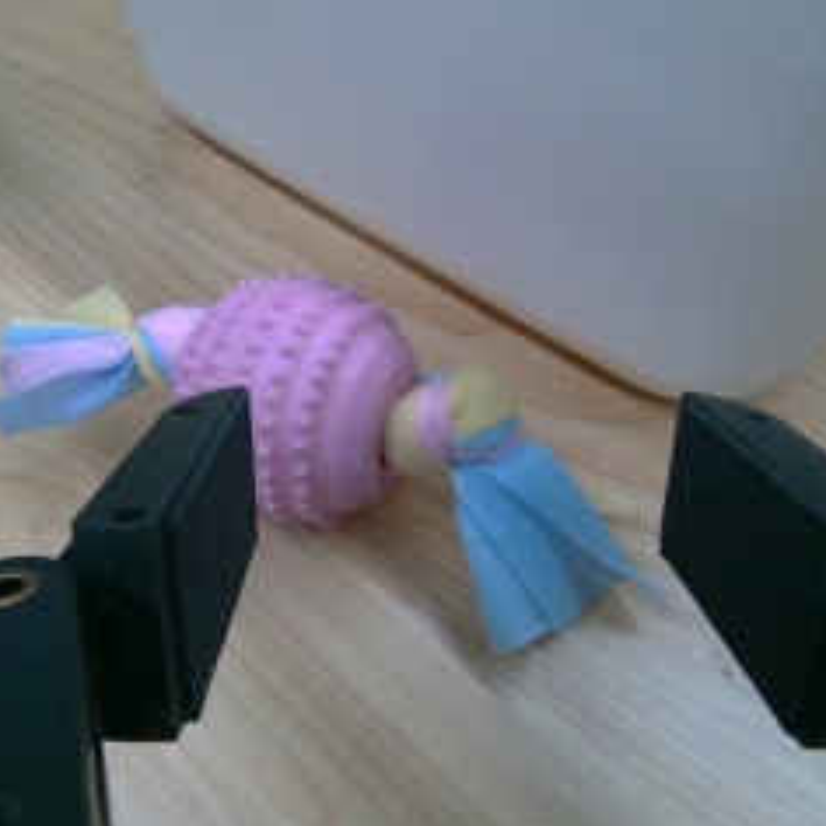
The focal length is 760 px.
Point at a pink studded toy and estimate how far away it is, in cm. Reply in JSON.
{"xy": [358, 421], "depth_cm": 15.6}
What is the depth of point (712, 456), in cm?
8.7
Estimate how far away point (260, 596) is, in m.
0.182
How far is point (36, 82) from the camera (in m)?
0.301
